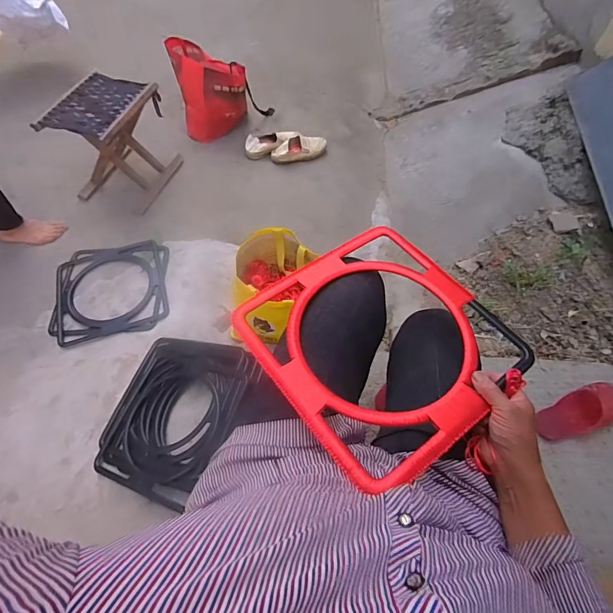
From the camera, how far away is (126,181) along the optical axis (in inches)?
56.09

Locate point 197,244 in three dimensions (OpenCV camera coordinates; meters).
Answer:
(-0.362, -0.207, 1.287)

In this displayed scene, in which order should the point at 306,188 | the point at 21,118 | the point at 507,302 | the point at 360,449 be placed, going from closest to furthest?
1. the point at 360,449
2. the point at 507,302
3. the point at 306,188
4. the point at 21,118

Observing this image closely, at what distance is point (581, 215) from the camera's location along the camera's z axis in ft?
3.83

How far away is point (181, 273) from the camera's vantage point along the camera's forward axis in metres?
1.22

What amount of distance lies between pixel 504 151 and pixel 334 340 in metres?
1.14

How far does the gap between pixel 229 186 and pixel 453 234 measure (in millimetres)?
809

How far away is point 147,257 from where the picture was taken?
4.144 feet

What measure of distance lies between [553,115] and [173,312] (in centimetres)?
137.2

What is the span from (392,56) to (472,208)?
1035 millimetres

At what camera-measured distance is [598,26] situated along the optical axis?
4.244ft

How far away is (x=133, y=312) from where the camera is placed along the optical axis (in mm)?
1175

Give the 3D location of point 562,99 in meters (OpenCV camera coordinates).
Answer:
(0.847, -0.684, 1.274)

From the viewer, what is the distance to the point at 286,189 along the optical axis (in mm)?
1443

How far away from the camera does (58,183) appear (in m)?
1.39

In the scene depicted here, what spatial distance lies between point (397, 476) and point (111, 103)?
1358 mm

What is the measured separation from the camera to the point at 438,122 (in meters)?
1.57

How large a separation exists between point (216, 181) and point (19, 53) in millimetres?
1241

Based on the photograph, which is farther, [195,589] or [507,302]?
[507,302]

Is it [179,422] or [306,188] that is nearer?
[179,422]

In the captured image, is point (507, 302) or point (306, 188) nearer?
point (507, 302)

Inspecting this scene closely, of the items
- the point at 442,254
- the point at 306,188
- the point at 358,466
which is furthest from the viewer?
the point at 306,188

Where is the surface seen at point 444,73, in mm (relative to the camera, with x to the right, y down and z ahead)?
(604, -1018, 1683)
